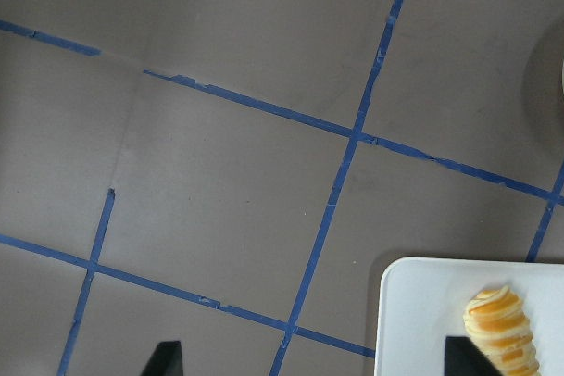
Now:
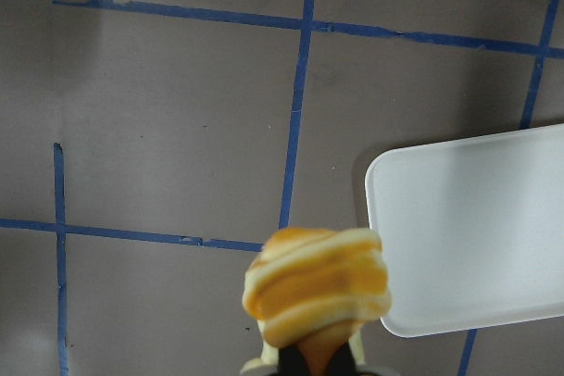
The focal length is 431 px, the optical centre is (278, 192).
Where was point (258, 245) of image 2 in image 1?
[270, 320]
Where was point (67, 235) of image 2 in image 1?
[95, 274]
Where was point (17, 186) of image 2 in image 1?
[63, 219]
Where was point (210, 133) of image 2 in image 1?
[251, 209]
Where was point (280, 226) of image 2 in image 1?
[294, 306]
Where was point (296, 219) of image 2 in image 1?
[311, 303]
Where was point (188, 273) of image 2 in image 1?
[199, 333]
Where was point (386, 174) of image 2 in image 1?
[401, 278]
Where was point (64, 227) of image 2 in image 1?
[95, 266]
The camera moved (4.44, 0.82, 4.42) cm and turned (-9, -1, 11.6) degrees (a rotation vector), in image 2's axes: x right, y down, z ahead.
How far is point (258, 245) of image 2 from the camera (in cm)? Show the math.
Match in image 1: (270, 320)
Lens distortion: small
With the camera's turn undone = (270, 320) rotated by (9, 1, -11.6) degrees = (296, 248)
Disparity in x = 296 - 258 = 38 px
Pixels from centre = 296 - 278 = 18 px
Depth = (focal length · move right - pixels from centre · move ahead) / disparity = (431 · 4.44 - 18 · 4.42) / 38 = (1913.64 - 79.56) / 38 = 1834.08 / 38 = 48.3 cm
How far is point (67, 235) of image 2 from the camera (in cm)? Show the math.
Match in image 1: (95, 274)
Lens distortion: small
With the camera's turn undone = (95, 274) rotated by (9, 1, -11.6) degrees = (121, 239)
Disparity in x = 121 - 67 = 54 px
Pixels from centre = 121 - 278 = -157 px
Depth = (focal length · move right - pixels from centre · move ahead) / disparity = (431 · 4.44 - (-157) · 4.42) / 54 = (1913.64 - (-693.94)) / 54 = 2607.58 / 54 = 48.3 cm
